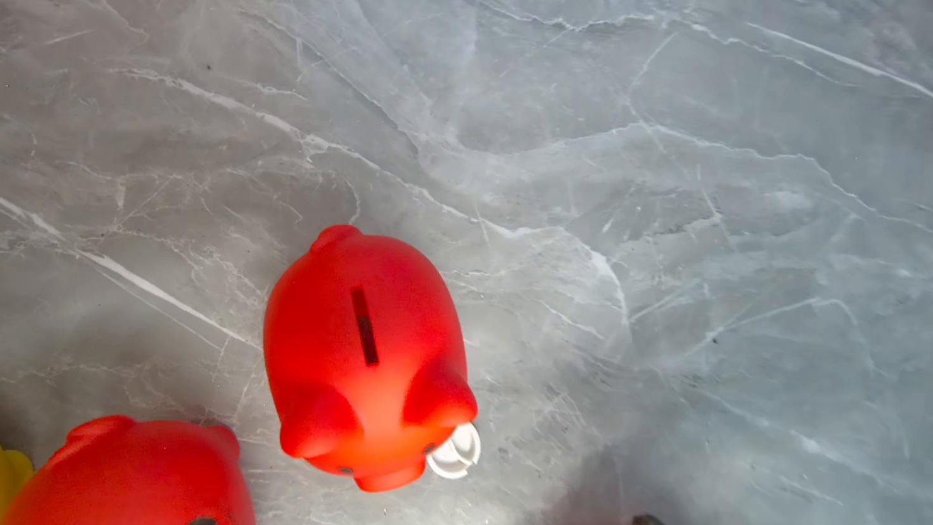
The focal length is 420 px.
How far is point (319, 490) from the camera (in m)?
0.264
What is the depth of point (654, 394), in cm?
29.8
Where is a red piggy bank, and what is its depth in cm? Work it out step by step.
Location: (361, 327)
Edges: (268, 376), (461, 338)
Span in the image = sqrt((461 - 268)^2 + (376 - 338)^2) = 197 px
Actual span: about 8.8 cm
Distance = focal length * actual span / span in the image = 420 * 8.8 / 197 = 18.8 cm
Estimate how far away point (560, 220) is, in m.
0.302
